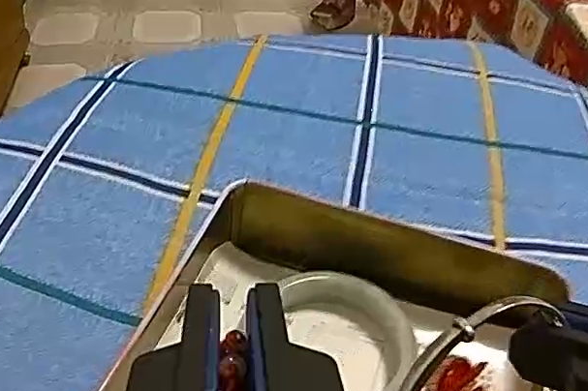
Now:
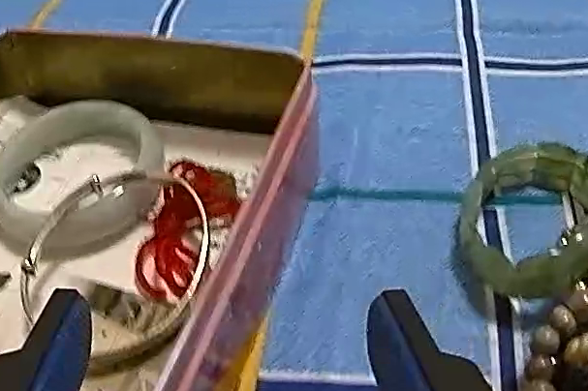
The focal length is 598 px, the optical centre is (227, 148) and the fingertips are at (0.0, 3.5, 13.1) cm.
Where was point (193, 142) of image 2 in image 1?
[431, 325]
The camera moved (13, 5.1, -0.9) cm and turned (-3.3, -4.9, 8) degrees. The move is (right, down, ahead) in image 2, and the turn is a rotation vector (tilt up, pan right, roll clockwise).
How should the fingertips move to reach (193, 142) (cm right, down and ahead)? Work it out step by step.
Same point in image 1: (431, 325)
Lens distortion: significant, but it mostly cancels in the depth
Corrected for the turn = (431, 325) rotated by (3.3, 4.9, -8) degrees = (508, 260)
Parallax in x = 508 − 193 = 315 px
Pixels from centre = 508 − 227 = 281 px
Depth = (focal length × move right − pixels from centre × move ahead) ÷ parallax = (598 × 13 − 281 × (-0.9)) ÷ 315 = (7774 − (-252.9)) ÷ 315 = 8026.9 ÷ 315 = 25.5 cm
Right of the camera = (x − centre x) × depth ÷ focal length = (193 − 227) × 25.5 ÷ 598 = -1.4 cm
Down from the camera = (y − centre y) × depth ÷ focal length = (142 − 148) × 25.5 ÷ 598 = -0.3 cm
Offset = (right, down, depth) − fingertips = (-1.4, -0.3, 25.5) − (0.0, 3.5, 13.1) = (-1.4, -3.8, 12.4) cm
Between the fingers? no
